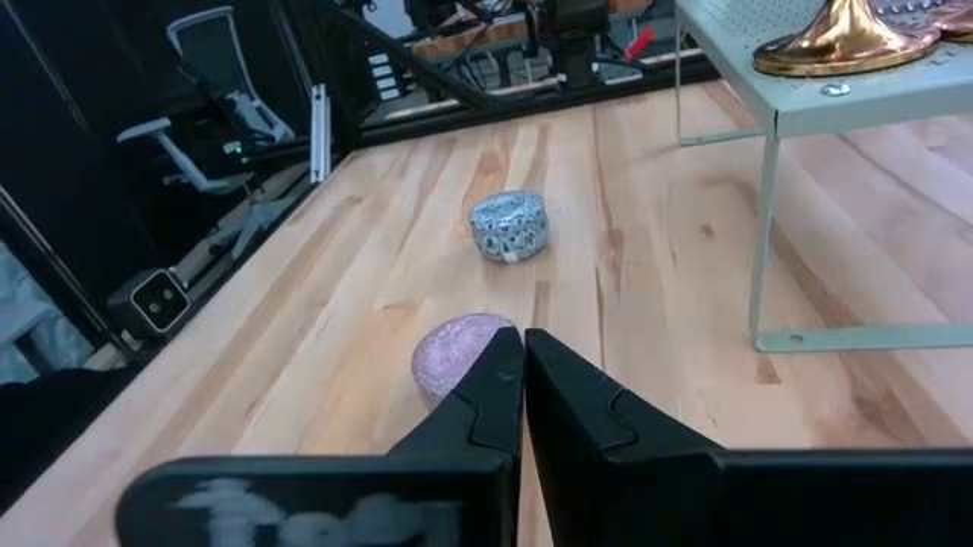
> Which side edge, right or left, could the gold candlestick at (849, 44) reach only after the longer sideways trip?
left
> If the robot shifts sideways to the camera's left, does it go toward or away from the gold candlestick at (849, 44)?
away from
